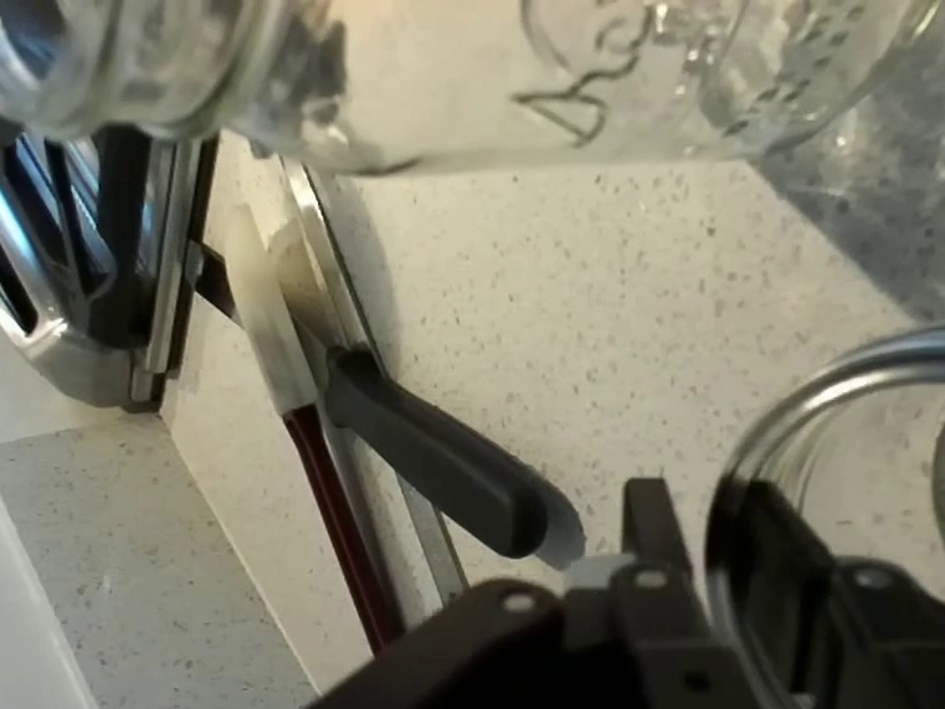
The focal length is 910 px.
How wide do my fingers need to spread to hold the black-handled utensil located at 467,476, in centimetres? Tell me briefly.
Looks like 2.9cm.
